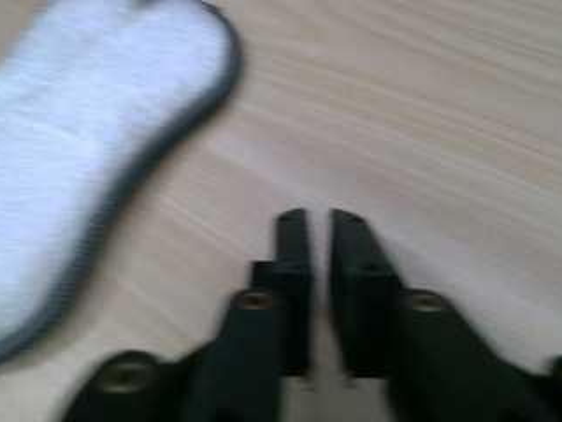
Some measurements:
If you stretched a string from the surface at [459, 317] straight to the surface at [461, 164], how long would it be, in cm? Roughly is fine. 9
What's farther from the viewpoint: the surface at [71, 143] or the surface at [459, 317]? surface at [71, 143]
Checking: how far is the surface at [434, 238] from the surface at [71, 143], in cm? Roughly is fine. 14
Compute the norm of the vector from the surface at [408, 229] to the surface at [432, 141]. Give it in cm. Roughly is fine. 4
